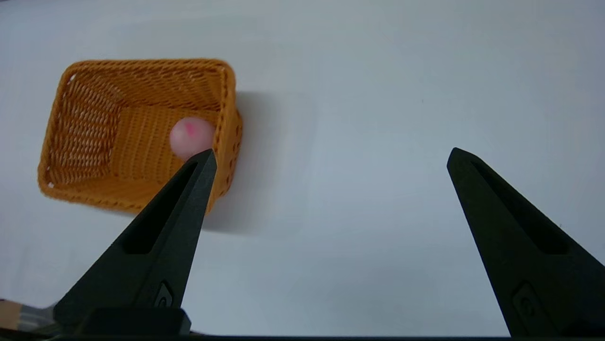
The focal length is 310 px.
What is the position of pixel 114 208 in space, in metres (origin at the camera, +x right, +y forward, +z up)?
(-0.232, 0.374, -0.044)

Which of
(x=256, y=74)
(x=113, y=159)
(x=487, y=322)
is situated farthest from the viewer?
(x=113, y=159)

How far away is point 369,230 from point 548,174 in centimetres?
19.4

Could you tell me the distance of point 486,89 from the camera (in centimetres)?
34.8

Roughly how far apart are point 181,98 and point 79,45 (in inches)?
12.67

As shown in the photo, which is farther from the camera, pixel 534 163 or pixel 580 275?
pixel 534 163

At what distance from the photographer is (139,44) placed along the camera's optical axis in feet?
1.76

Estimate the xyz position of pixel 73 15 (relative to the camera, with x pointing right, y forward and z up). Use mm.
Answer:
(-461, 610, 315)

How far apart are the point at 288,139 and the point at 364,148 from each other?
0.10 metres

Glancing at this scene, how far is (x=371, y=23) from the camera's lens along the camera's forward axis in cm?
40.6

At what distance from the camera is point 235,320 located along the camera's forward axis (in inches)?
15.40

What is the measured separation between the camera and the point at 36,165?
0.57 m

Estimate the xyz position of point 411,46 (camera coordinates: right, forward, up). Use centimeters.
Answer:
(13.7, 38.3, 15.9)

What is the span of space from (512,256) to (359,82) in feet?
1.12

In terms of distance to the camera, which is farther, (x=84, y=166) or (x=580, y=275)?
(x=84, y=166)

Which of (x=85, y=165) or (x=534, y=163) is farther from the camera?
(x=85, y=165)

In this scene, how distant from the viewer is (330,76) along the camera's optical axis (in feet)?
1.35

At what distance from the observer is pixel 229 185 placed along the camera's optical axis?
423 millimetres

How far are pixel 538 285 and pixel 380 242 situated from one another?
11.23 inches

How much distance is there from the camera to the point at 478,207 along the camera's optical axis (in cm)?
10.3

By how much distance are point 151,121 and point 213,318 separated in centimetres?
31.5

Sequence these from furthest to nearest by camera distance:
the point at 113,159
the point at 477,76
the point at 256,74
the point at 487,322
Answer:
the point at 113,159
the point at 256,74
the point at 477,76
the point at 487,322

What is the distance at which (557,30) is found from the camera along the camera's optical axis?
336 millimetres
